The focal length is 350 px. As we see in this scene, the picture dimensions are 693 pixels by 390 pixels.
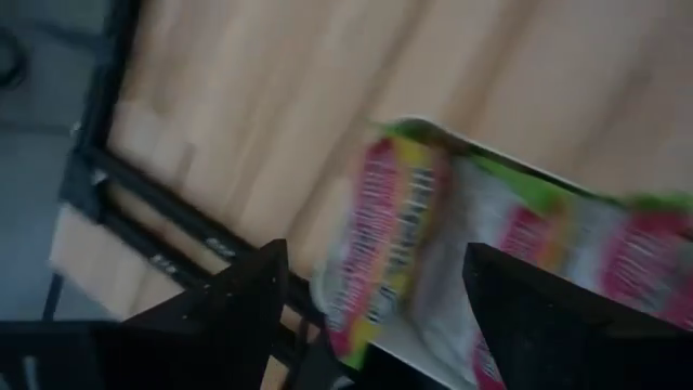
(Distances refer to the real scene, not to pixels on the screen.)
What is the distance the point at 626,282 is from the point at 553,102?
13.1cm

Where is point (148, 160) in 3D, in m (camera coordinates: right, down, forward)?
(-0.201, -0.037, 0.350)

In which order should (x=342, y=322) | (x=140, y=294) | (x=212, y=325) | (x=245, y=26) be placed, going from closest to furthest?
(x=212, y=325)
(x=342, y=322)
(x=245, y=26)
(x=140, y=294)

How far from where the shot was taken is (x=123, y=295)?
385 millimetres

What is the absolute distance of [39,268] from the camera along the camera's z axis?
1.361 ft

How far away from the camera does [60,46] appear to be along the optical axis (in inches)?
12.75

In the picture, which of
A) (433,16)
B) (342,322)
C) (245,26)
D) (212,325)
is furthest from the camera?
(245,26)

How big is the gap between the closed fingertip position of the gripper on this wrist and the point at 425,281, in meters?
0.141

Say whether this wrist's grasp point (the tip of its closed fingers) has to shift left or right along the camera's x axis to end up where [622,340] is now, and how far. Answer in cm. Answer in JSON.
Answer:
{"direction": "right", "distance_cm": 3.2}

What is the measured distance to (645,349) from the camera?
50 mm

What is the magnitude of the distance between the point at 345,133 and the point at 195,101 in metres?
0.149

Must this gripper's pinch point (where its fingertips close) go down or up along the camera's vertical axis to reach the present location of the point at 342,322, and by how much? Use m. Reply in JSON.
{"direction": "down", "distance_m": 0.058}

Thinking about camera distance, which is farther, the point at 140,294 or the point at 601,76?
the point at 140,294

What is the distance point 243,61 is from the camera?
0.301 meters

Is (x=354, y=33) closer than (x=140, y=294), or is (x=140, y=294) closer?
(x=354, y=33)

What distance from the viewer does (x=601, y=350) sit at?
0.187 ft

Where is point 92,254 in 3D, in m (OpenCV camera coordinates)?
(-0.283, 0.062, 0.384)

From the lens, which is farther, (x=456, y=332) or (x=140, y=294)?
(x=140, y=294)

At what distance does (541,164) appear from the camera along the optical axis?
9.70 inches

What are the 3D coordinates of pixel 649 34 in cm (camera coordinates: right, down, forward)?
(18.8, -10.2, 21.7)

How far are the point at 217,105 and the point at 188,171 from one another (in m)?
0.071

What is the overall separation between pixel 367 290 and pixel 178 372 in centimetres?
16.7

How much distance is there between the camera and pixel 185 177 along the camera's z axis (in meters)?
0.340

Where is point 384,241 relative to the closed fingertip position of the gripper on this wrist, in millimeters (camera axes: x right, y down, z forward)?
(11, 6, 93)

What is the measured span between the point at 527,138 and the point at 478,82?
5.3cm

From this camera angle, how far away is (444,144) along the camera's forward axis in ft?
0.770

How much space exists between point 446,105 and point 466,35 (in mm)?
50
